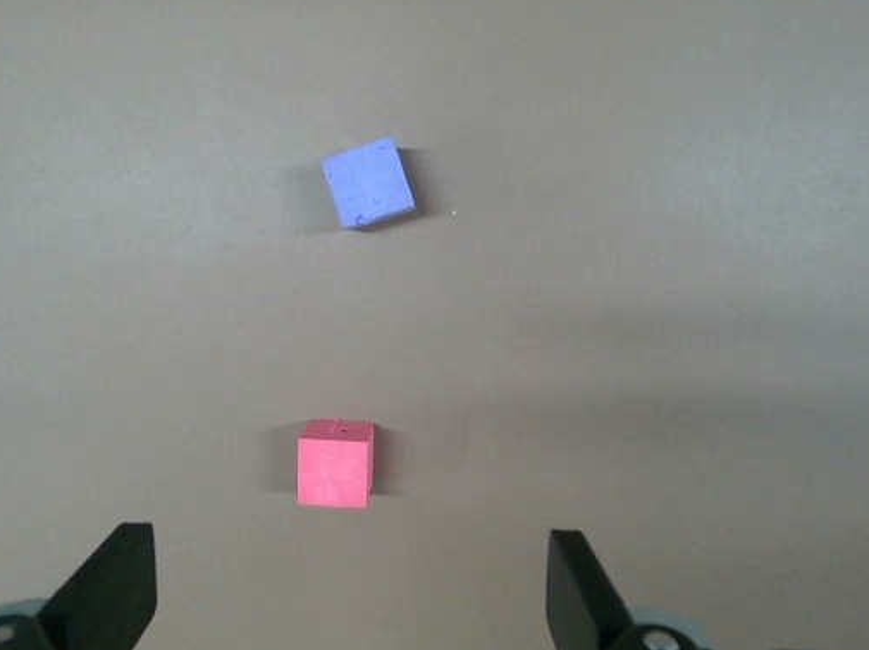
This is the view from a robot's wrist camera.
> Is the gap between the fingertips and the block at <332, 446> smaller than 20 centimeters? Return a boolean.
False
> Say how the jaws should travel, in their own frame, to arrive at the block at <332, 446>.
Left: 4.2 centimeters, then down: 8.3 centimeters, then forward: 39.2 centimeters
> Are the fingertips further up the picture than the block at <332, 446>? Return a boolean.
False
